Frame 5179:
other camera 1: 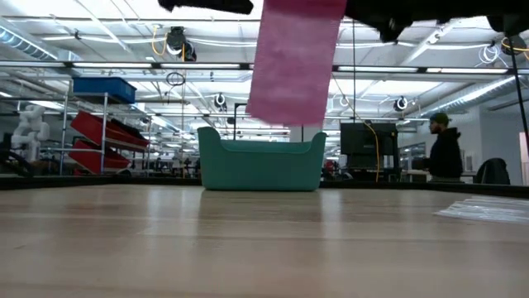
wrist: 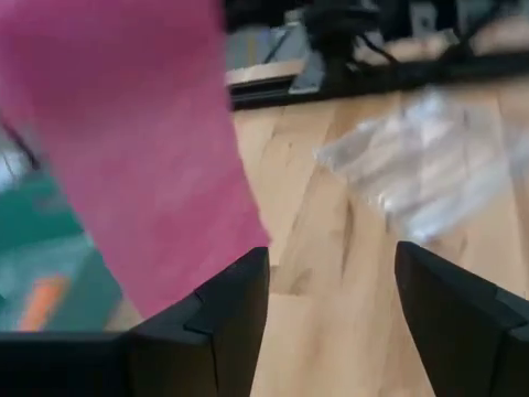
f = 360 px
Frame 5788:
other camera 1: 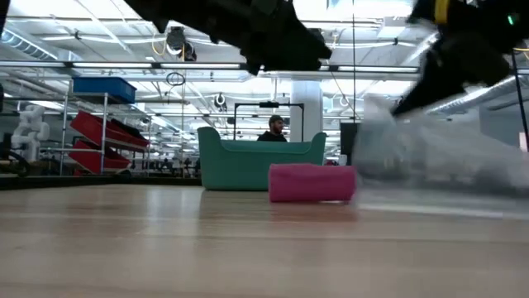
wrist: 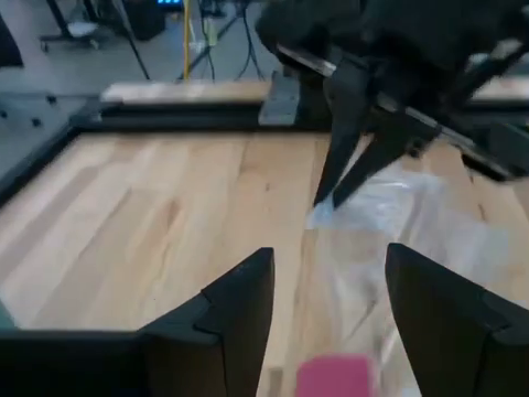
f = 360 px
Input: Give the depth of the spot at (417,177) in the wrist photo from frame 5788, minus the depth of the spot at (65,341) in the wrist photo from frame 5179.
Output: 35.8 cm
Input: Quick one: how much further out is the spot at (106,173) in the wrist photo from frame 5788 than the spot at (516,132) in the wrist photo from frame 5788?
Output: approx. 30.1 cm
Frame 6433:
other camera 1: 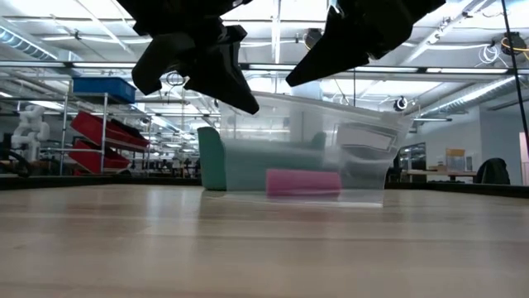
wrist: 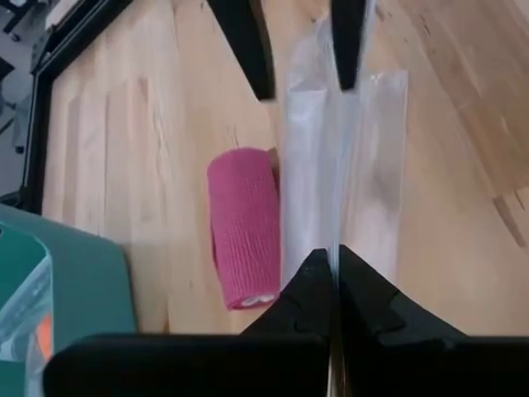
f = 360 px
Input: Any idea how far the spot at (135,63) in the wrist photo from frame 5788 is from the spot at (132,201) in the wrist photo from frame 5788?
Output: approx. 341.4 cm
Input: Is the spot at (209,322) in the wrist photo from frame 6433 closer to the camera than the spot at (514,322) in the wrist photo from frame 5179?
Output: no
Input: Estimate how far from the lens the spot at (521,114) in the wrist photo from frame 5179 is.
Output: approx. 39.1 cm
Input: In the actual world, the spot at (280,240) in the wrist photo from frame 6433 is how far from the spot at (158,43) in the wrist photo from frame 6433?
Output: approx. 30.4 cm
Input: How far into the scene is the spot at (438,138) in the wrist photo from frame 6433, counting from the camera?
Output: approx. 19.6 cm
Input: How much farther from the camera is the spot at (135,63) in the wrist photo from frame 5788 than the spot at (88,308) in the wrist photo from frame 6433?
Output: 315.5 cm
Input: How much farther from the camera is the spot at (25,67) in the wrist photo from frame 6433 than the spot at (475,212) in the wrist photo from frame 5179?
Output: 311.6 cm
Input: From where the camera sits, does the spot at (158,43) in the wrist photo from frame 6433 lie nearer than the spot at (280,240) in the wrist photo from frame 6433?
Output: no
